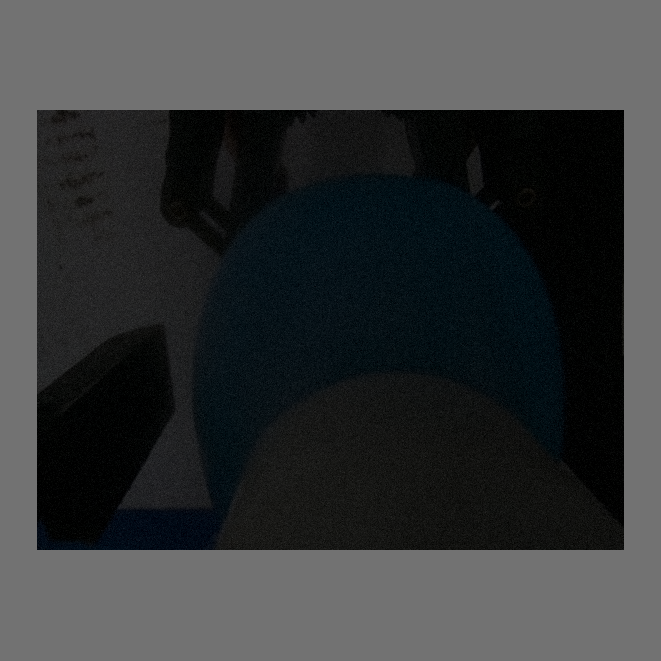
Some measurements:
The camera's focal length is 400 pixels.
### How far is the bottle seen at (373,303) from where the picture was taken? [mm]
62

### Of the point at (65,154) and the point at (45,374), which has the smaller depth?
point at (65,154)

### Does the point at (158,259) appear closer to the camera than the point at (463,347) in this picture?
no

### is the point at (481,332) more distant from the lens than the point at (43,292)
no

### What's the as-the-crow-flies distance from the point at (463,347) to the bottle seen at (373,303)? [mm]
16

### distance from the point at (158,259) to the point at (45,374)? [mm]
119

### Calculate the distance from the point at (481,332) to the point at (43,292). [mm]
273

